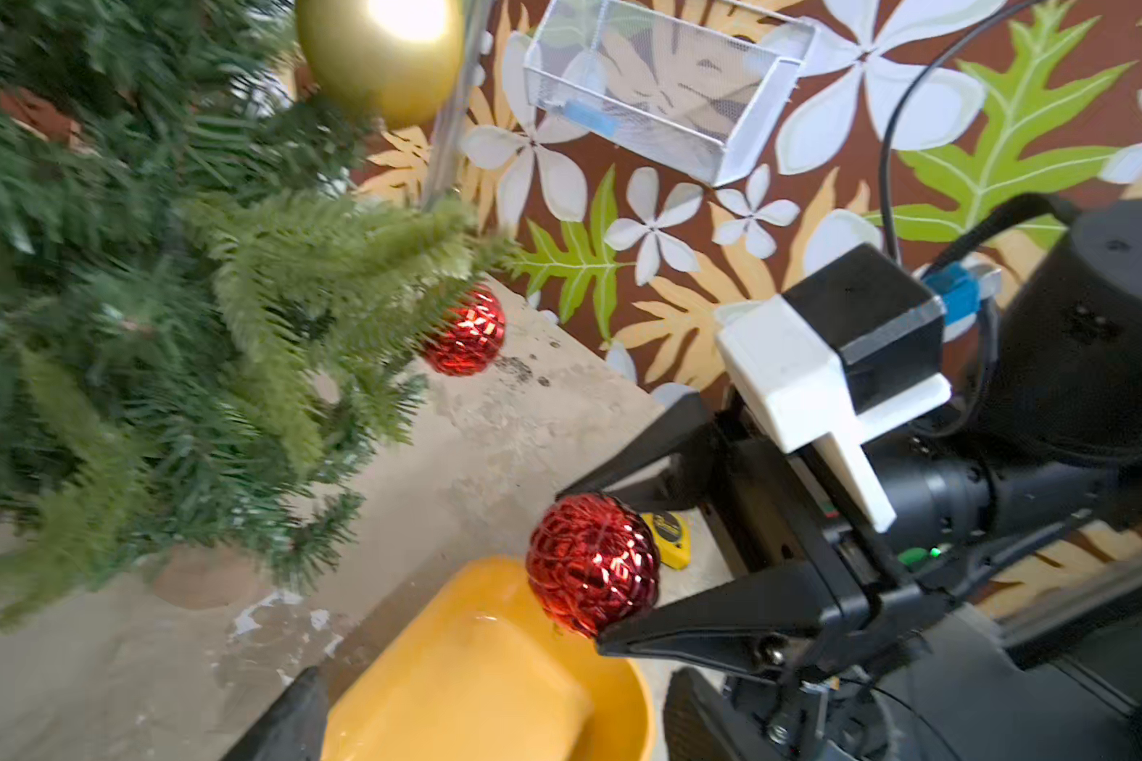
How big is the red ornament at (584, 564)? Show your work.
True span: about 5.3 cm
Edges: (533, 592), (649, 529)
Span in pixels = sqrt((649 - 533)^2 + (592 - 529)^2) = 132 px
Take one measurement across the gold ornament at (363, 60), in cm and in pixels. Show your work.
True span: about 5.3 cm
Edges: (306, 60), (462, 60)
Span in pixels = 462 - 306 = 156 px
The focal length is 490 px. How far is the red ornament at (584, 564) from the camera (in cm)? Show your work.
Distance from the camera = focal length * true span / span in pixels = 490 * 5.3 / 132 = 19.7 cm
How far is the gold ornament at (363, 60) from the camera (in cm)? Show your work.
Distance from the camera = focal length * true span / span in pixels = 490 * 5.3 / 156 = 16.6 cm
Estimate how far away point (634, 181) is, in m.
0.693
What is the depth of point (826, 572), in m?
0.163
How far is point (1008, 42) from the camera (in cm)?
44.2
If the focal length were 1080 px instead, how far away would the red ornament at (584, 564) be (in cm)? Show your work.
Distance from the camera = focal length * true span / span in pixels = 1080 * 5.3 / 132 = 43.4 cm
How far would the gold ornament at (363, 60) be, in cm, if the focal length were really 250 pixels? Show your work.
Distance from the camera = focal length * true span / span in pixels = 250 * 5.3 / 156 = 8.5 cm
